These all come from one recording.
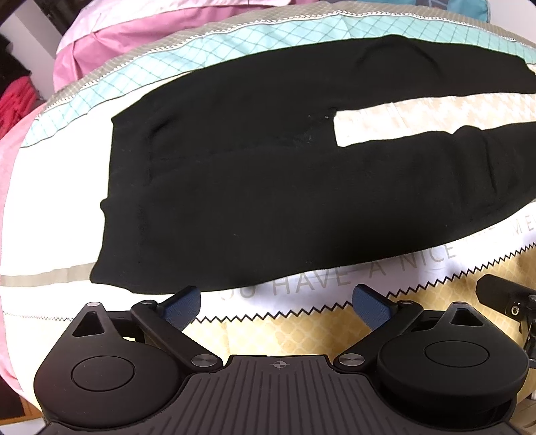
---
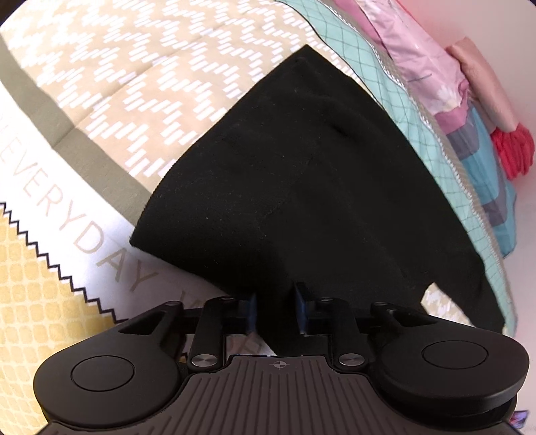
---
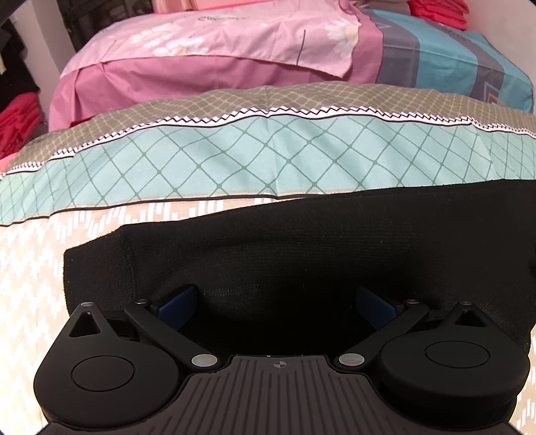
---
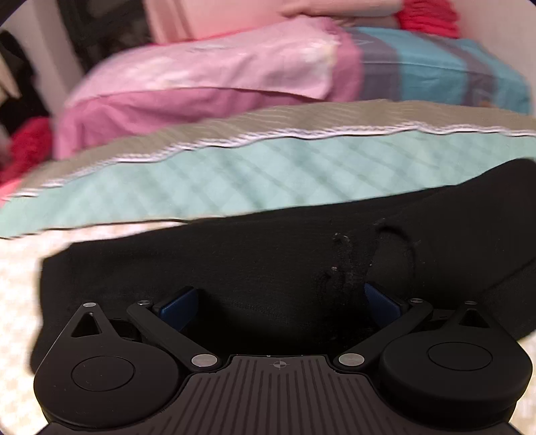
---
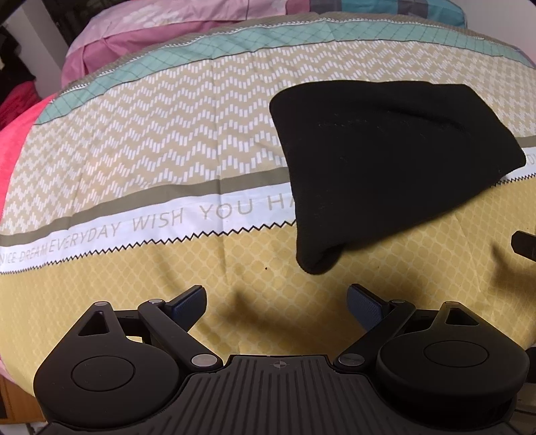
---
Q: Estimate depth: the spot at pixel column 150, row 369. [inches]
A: about 2.1 in
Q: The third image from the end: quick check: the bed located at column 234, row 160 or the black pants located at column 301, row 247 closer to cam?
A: the black pants
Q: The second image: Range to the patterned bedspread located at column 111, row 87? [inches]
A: about 5.2 in
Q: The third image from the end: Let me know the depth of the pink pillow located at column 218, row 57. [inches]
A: about 20.5 in
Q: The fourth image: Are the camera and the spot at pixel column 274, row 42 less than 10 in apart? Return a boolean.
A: false
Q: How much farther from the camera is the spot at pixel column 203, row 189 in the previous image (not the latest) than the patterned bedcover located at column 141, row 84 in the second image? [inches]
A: 2.7 in
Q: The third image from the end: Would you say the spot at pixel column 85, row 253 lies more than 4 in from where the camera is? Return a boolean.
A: true
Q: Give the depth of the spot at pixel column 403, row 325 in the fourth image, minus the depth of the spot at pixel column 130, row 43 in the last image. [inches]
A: -21.8 in
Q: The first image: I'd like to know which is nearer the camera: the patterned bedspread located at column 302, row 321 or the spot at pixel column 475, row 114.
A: the patterned bedspread located at column 302, row 321
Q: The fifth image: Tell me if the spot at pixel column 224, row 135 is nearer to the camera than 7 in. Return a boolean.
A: false
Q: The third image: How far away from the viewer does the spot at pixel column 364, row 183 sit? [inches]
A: about 7.2 in
